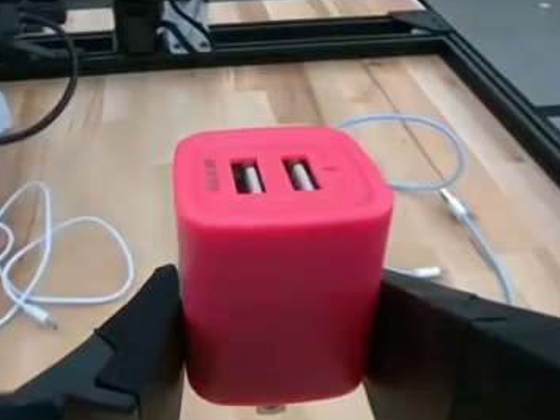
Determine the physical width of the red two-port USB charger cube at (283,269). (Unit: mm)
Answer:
32 mm wide.
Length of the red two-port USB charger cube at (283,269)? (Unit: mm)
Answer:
I'd guess 49 mm.
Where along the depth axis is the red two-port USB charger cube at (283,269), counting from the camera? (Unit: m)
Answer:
0.076 m.
